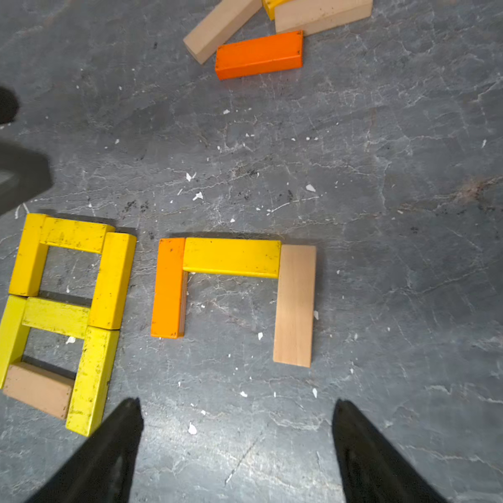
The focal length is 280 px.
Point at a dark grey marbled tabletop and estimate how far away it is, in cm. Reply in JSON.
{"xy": [462, 131], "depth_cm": 22.9}
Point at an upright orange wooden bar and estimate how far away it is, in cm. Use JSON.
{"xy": [168, 287], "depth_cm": 26.5}
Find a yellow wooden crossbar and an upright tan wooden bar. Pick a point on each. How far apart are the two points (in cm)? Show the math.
Yellow wooden crossbar: pixel (232, 257), depth ≈ 25.2 cm
Upright tan wooden bar: pixel (293, 304), depth ≈ 22.8 cm
Gap across the image ≈ 6.2 cm
Depth gap = 25.2 − 22.8 = 2.4 cm
Straight-line distance = √(gap across the image² + depth gap²) = √(6.2² + 2.4²) = 6.6 cm
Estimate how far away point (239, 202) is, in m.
0.276
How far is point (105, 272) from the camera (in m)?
0.288
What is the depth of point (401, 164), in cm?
23.8
